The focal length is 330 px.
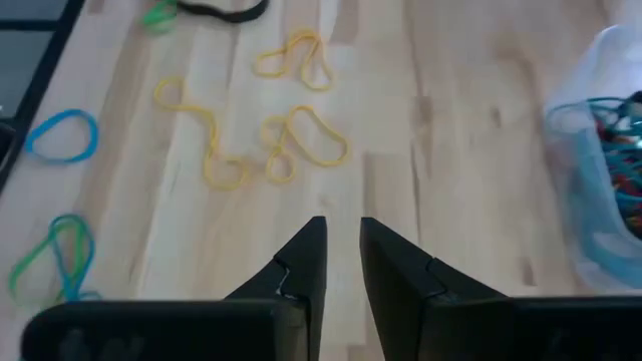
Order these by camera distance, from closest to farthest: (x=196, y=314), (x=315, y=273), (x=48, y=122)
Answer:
(x=196, y=314) → (x=315, y=273) → (x=48, y=122)

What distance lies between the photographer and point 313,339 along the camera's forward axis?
2.85 inches

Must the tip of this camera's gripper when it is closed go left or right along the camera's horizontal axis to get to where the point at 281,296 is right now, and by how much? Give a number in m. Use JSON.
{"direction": "left", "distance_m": 0.017}

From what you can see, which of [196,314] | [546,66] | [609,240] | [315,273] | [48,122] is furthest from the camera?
[546,66]

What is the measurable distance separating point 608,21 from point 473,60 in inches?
6.43

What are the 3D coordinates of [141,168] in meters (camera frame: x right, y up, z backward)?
(-0.159, 0.009, -0.291)

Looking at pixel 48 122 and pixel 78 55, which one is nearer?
pixel 48 122

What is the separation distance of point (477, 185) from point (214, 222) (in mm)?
226

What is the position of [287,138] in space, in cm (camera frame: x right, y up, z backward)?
(-2.9, 3.6, -30.1)

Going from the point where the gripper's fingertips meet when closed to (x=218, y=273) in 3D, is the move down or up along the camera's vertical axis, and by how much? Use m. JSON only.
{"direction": "down", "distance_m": 0.056}

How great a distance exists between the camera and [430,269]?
0.227ft

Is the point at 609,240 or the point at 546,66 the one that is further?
the point at 546,66

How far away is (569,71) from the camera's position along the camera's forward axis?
325 millimetres

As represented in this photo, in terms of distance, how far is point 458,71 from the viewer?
328mm

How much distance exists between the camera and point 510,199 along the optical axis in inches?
10.82

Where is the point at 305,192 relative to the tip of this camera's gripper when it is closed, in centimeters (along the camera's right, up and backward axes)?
(-2.2, 0.7, -17.1)

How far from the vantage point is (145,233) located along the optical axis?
268 millimetres

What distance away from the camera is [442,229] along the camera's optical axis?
266 millimetres

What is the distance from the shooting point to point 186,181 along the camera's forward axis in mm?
286

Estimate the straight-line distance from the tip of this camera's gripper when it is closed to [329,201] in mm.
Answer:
168

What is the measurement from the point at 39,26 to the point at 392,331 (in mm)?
484

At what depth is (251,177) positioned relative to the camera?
0.286 m

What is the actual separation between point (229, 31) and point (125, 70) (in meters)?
0.114

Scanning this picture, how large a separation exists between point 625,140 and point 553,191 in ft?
0.214

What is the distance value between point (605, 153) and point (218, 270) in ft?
1.057

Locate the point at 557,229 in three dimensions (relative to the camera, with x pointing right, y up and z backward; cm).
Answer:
(19.4, -4.1, -26.4)
